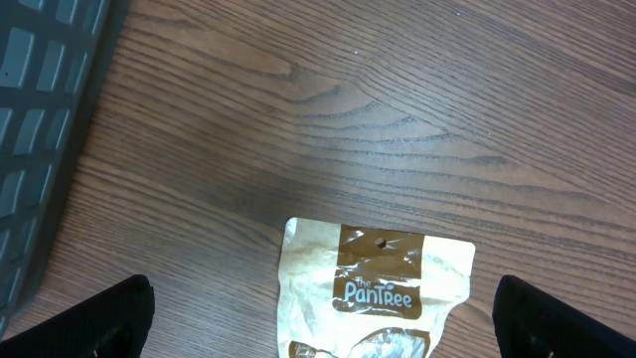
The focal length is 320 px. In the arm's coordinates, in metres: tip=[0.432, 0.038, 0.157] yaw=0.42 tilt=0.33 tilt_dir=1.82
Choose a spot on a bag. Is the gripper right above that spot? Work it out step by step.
Bag: at (376, 282)
Spot straight below the gripper: (305, 196)
Offset right in the picture ≈ 0.059 m
Offset up in the picture ≈ -0.074 m
Picture right, in the arm's axes = (cos(yaw), sin(yaw)) = (cos(0.42), sin(0.42)) = (0.913, 0.408)
Picture up, in the arm's axes = (-sin(yaw), cos(yaw)) = (-0.408, 0.913)
Move = offset right · picture right + offset up · picture up = 0.059 · (0.913, 0.408) + (-0.074) · (-0.408, 0.913) = (0.084, -0.043) m
Goal = tip + move = (0.432, 0.038) + (0.084, -0.043) = (0.516, -0.005) m
Distance to move = √(0.084² + (-0.043)²) = 0.094 m
Lined up (within 0.02 m)? 0.094 ≥ 0.02, so no
